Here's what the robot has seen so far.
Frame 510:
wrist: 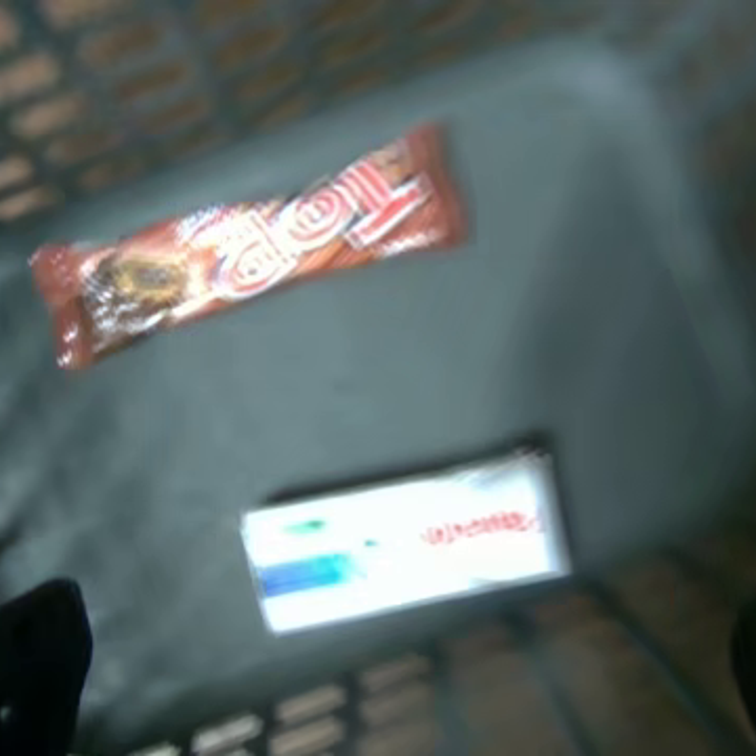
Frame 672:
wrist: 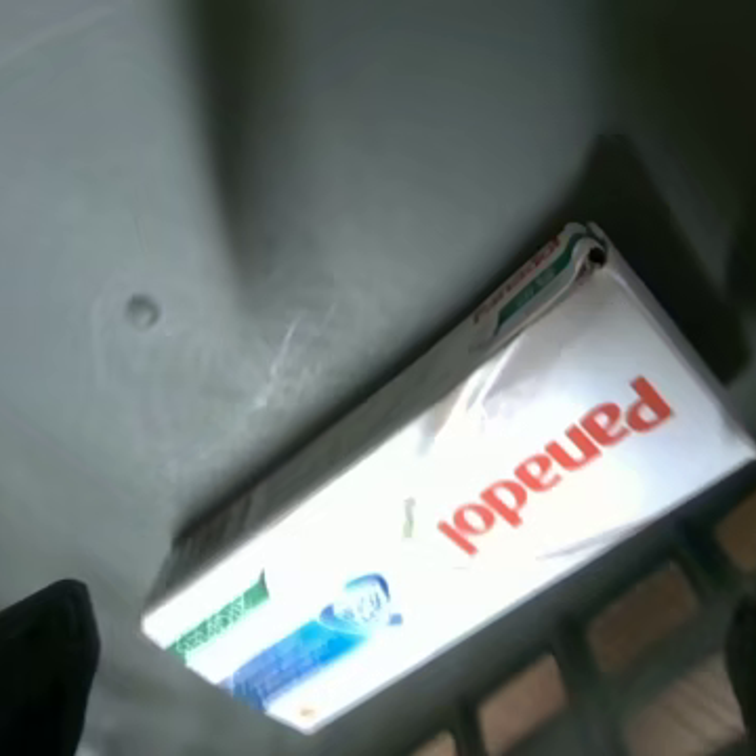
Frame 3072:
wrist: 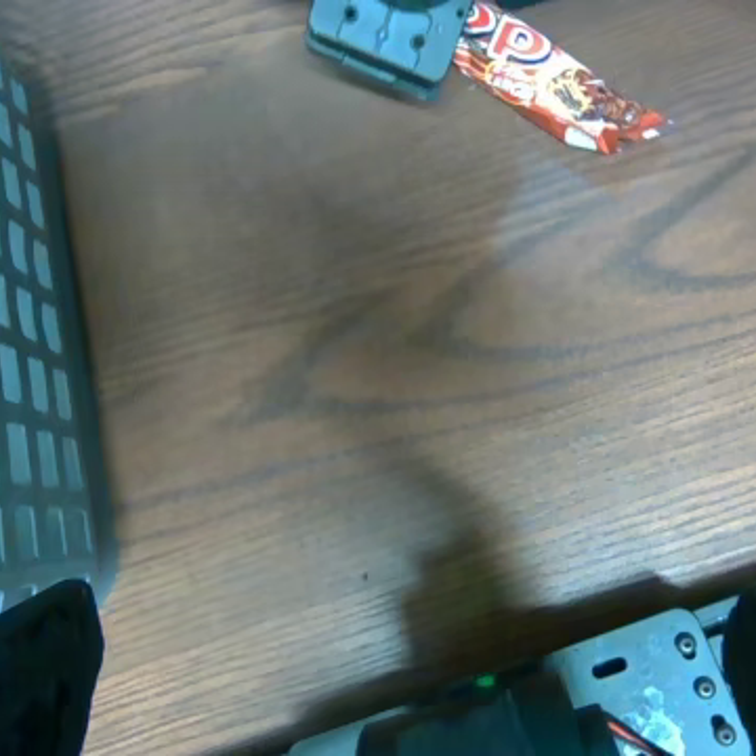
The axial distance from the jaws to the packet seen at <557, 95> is 35.0 cm.
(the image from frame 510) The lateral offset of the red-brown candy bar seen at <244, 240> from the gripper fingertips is 7.3 cm to the left.
